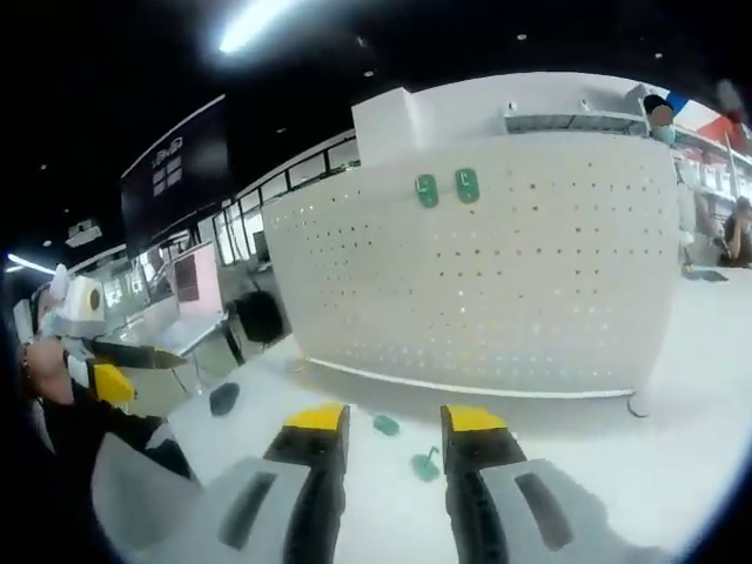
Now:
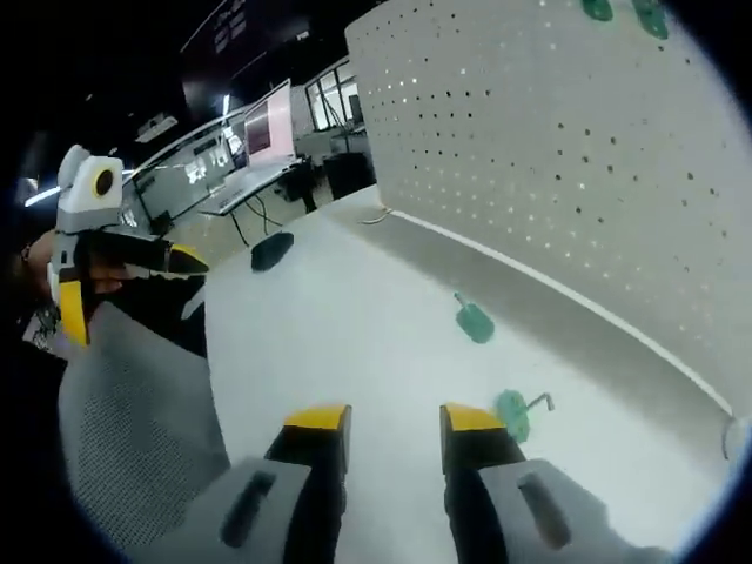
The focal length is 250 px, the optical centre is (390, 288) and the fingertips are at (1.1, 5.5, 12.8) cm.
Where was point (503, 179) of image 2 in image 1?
[398, 320]
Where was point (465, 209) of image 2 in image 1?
[370, 350]
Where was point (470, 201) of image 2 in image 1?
[373, 342]
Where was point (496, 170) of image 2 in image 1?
[392, 315]
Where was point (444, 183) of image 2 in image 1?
[351, 331]
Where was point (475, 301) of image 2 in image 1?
[381, 412]
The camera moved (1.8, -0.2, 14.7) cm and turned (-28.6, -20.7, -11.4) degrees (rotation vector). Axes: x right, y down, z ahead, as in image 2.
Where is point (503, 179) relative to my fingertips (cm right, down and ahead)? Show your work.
In image 1: (398, 320)
Lens distortion: too large to triangulate
Estimated depth ~ 23.0 cm
Right of the camera ~ 12.1 cm
Down from the camera ~ -11.8 cm
Offset = (right, down, depth) - fingertips = (12.1, -11.8, 23.0) - (1.1, 5.5, 12.8) = (11.0, -17.3, 10.2) cm
Between the fingers? no
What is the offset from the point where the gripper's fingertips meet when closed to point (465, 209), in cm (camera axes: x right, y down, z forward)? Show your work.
In image 1: (370, 350)
Lens distortion: too large to triangulate
Estimated depth ~ 30.2 cm
Right of the camera ~ 9.7 cm
Down from the camera ~ -10.3 cm
Offset = (right, down, depth) - fingertips = (9.7, -10.3, 30.2) - (1.1, 5.5, 12.8) = (8.6, -15.8, 17.4) cm
Between the fingers? no
